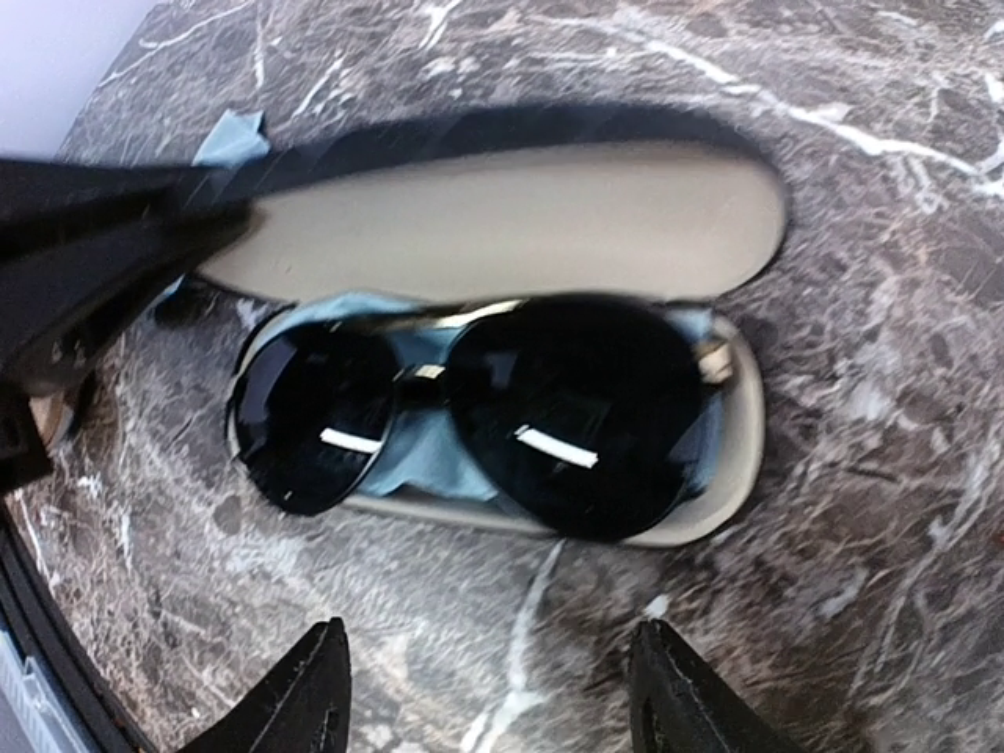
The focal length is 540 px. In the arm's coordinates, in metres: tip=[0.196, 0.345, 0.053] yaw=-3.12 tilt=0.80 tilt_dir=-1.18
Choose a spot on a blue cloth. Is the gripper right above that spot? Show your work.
Blue cloth: pixel (424, 455)
Spot straight below the gripper: (547, 617)
Offset right in the image ~ -0.026 m
Offset up in the image ~ 0.043 m
Image right, in the arm's axes = (cos(yaw), sin(yaw)) = (cos(-3.12), sin(-3.12)) = (-1.000, -0.022)
Image up, in the arm's axes = (-sin(yaw), cos(yaw)) = (0.022, -1.000)
Move = offset right * image right + offset up * image up = -0.026 * (-1.000, -0.022) + 0.043 * (0.022, -1.000) = (0.027, -0.042) m
New position = tip + move = (0.196, 0.345) + (0.027, -0.042) = (0.223, 0.303) m
Distance to move = sqrt(0.027**2 + (-0.042)**2) = 0.050 m
Lined up (within 0.02 m)? 0.050 >= 0.02, so no
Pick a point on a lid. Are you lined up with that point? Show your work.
Lid: pixel (639, 196)
Spot straight below the gripper: (547, 617)
Offset right in the image ~ 0.035 m
Offset up in the image ~ 0.078 m
Image right, in the arm's axes = (cos(yaw), sin(yaw)) = (cos(-3.12), sin(-3.12)) = (-1.000, -0.022)
Image up, in the arm's axes = (-sin(yaw), cos(yaw)) = (0.022, -1.000)
Move = offset right * image right + offset up * image up = 0.035 * (-1.000, -0.022) + 0.078 * (0.022, -1.000) = (-0.033, -0.079) m
New position = tip + move = (0.196, 0.345) + (-0.033, -0.079) = (0.163, 0.266) m
Distance to move = sqrt((-0.033)**2 + (-0.079)**2) = 0.086 m
Lined up (within 0.02 m)? 0.086 >= 0.02, so no
